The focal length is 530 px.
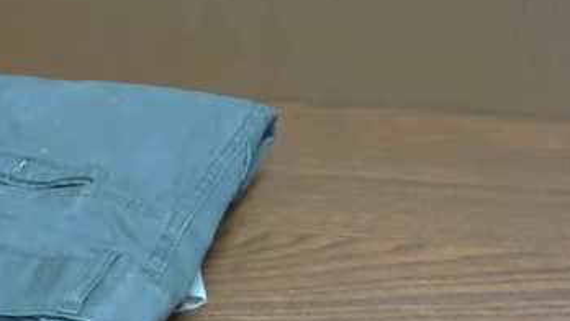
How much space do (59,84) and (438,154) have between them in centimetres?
35.0

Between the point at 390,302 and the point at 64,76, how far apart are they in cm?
45.6

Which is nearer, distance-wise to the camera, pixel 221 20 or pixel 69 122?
pixel 69 122

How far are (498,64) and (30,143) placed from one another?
47.3 cm

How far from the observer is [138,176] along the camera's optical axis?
332 millimetres

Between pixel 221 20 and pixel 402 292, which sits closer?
pixel 402 292

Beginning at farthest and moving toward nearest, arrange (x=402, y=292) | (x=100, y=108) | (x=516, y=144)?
(x=516, y=144)
(x=100, y=108)
(x=402, y=292)

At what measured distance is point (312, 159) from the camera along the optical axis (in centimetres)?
50.0

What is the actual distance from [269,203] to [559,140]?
33.0 centimetres

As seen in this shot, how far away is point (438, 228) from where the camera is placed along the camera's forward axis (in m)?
0.418

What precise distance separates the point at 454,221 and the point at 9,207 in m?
0.322

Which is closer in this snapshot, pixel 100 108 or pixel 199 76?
pixel 100 108

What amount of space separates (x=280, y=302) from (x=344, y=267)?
5.7 cm

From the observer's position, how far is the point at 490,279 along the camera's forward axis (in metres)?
0.370

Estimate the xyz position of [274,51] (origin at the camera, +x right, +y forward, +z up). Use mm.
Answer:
(-13, 581, 118)

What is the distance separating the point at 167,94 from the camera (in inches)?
16.41

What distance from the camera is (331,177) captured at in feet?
1.559

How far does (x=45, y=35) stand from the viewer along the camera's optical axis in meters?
0.575

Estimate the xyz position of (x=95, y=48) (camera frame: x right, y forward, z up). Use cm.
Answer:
(-21.2, 58.2, 12.5)

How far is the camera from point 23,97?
1.297 ft

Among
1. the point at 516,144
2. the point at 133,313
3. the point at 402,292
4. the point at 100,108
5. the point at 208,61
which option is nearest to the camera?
the point at 133,313

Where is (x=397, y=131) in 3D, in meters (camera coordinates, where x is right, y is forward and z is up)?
(0.115, 0.562, 0.030)

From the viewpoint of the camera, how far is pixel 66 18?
564mm
